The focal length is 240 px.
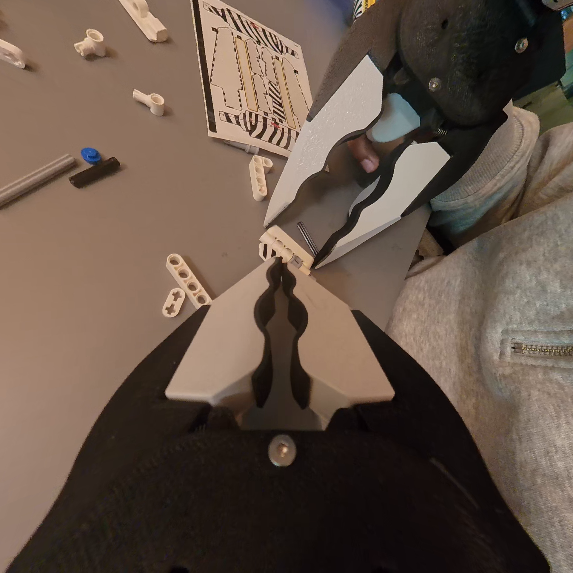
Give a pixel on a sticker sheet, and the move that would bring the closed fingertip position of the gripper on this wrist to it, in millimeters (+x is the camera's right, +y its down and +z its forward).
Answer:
(254, 86), offset (-25, -143, 37)

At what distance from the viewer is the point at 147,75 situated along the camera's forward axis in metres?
0.15

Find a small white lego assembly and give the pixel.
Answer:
[283,249]

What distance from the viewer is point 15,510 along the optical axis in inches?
3.30

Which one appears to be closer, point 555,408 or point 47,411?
point 47,411

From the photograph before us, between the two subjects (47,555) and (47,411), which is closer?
(47,555)

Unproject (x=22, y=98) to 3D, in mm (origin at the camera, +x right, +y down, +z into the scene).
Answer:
(-126, -90, 115)

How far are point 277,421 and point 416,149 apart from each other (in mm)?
174

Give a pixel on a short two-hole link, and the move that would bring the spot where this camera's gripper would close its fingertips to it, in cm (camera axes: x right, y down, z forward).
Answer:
[173, 302], offset (-5.7, 2.3, -3.1)

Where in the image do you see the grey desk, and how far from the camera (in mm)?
(124,232), 123 mm

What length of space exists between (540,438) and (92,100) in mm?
308

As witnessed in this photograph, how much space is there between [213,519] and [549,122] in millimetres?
4956

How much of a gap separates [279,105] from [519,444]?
0.29 metres

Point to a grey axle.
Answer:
(35,180)

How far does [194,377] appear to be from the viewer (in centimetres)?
6.9

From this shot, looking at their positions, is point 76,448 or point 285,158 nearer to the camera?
point 76,448

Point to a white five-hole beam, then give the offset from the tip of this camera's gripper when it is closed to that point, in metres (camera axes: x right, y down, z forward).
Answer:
[188, 280], offset (-0.051, 0.011, -0.027)

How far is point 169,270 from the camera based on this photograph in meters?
0.13

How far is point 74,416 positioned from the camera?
3.81 inches

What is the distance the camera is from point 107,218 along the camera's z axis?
0.396 ft

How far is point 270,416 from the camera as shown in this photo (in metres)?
0.14

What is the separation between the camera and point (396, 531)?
0.04 meters

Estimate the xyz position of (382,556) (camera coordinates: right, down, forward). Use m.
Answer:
(0.015, 0.043, 0.038)
